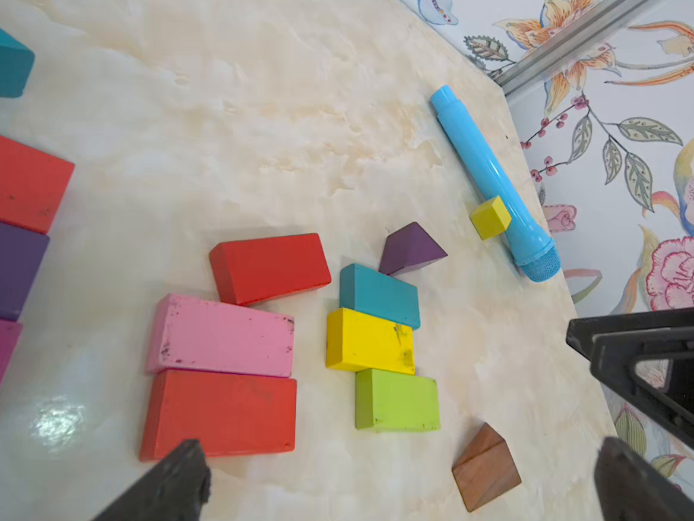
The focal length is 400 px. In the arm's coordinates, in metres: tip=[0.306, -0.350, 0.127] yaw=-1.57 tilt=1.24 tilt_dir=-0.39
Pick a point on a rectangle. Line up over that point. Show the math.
Rectangle: at (209, 335)
Spot straight below the gripper: (189, 488)
Offset right in the picture ≈ -0.014 m (measured in the arm's xy plane; from this camera angle, the point appears right of the landing spot)
Offset up in the picture ≈ 0.052 m
Picture right, in the arm's axes = (cos(yaw), sin(yaw)) = (cos(-1.57), sin(-1.57)) = (0.001, -1.000)
Picture up, in the arm's axes = (-sin(yaw), cos(yaw)) = (1.000, 0.001)
Move = offset right × picture right + offset up × picture up = -0.014 × (0.001, -1.000) + 0.052 × (1.000, 0.001) = (0.052, 0.014) m
Target = tip + move = (0.306, -0.350) + (0.052, 0.014) = (0.358, -0.336) m
Distance to move = √(0.052² + 0.014²) = 0.054 m
Already lined up (within 0.02 m)? 0.054 ≥ 0.02, so no
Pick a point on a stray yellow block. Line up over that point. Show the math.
Stray yellow block: at (367, 343)
Spot straight below the gripper: (189, 488)
Offset right in the picture ≈ 0.074 m
Offset up in the picture ≈ 0.072 m
Picture right, in the arm's axes = (cos(yaw), sin(yaw)) = (cos(-1.57), sin(-1.57)) = (0.001, -1.000)
Picture up, in the arm's axes = (-sin(yaw), cos(yaw)) = (1.000, 0.001)
Move = offset right × picture right + offset up × picture up = 0.074 × (0.001, -1.000) + 0.072 × (1.000, 0.001) = (0.072, -0.074) m
Target = tip + move = (0.306, -0.350) + (0.072, -0.074) = (0.378, -0.424) m
Distance to move = √(0.072² + (-0.074)²) = 0.103 m
Already lined up (within 0.02 m)? 0.103 ≥ 0.02, so no
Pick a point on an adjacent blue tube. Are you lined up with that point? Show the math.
Adjacent blue tube: at (529, 241)
Spot straight below the gripper: (189, 488)
Offset right in the picture ≈ 0.287 m
Offset up in the picture ≈ 0.232 m
Picture right, in the arm's axes = (cos(yaw), sin(yaw)) = (cos(-1.57), sin(-1.57)) = (0.001, -1.000)
Picture up, in the arm's axes = (-sin(yaw), cos(yaw)) = (1.000, 0.001)
Move = offset right × picture right + offset up × picture up = 0.287 × (0.001, -1.000) + 0.232 × (1.000, 0.001) = (0.232, -0.287) m
Target = tip + move = (0.306, -0.350) + (0.232, -0.287) = (0.538, -0.637) m
Distance to move = √(0.232² + (-0.287)²) = 0.369 m
Lined up (within 0.02 m)? 0.369 ≥ 0.02, so no
